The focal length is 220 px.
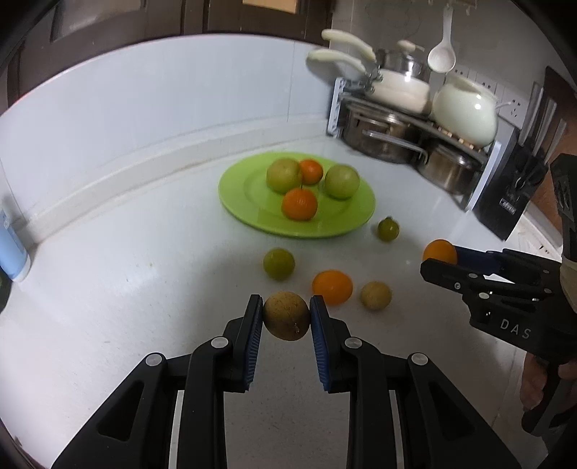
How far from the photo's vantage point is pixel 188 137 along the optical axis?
0.338m

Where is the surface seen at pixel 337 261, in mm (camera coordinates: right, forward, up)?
(54, 233, -17)

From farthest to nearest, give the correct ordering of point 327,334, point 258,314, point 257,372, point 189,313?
point 189,313 > point 257,372 > point 258,314 > point 327,334

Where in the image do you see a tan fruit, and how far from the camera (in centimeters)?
[375, 296], 18.1 centimeters

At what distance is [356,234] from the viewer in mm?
266

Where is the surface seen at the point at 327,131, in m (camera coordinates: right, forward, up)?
(0.113, 0.538, 0.307)

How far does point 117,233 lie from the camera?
23.5 centimetres

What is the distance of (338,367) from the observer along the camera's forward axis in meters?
0.066

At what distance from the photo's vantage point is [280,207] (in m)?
0.282

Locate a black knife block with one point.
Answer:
(512, 194)

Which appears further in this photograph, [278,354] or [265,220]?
[265,220]

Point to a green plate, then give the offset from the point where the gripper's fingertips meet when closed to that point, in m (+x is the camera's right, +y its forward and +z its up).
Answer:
[252, 212], offset (-0.039, 0.125, 0.073)

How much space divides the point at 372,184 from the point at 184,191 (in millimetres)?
318

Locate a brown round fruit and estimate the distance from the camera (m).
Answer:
(286, 315), 0.108 m

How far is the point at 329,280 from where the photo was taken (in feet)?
0.594

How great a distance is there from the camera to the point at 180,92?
0.897 ft

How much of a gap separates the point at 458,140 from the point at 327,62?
35.0 centimetres

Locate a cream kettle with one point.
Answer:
[466, 108]

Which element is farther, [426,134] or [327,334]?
[426,134]

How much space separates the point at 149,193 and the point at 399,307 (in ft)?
1.250

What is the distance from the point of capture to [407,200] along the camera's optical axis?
0.344 metres

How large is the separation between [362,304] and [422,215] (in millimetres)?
219
